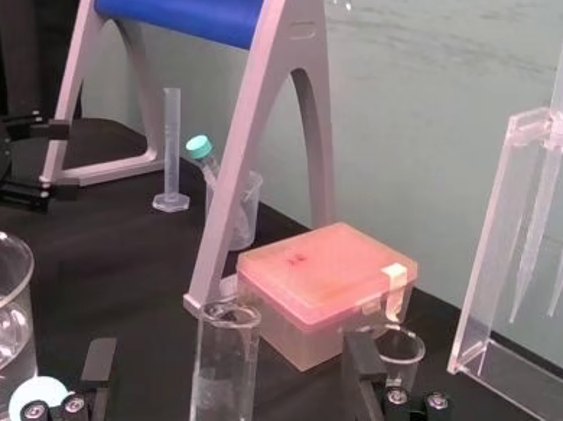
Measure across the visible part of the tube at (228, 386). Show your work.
Physical size ≈ 1.9 cm
Edges: (191, 384), (255, 389)
Size in the image = √((255 - 191)² + (389 - 384)²) = 64 px
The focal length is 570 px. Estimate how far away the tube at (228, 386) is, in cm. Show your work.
Depth = focal length · physical size / size in the image = 570 · 1.9 / 64 = 16.9 cm
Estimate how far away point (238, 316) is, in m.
0.166
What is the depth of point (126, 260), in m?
0.528
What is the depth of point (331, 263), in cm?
43.3
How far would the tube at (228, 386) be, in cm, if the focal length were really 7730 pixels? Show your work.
Depth = focal length · physical size / size in the image = 7730 · 1.9 / 64 = 229.5 cm
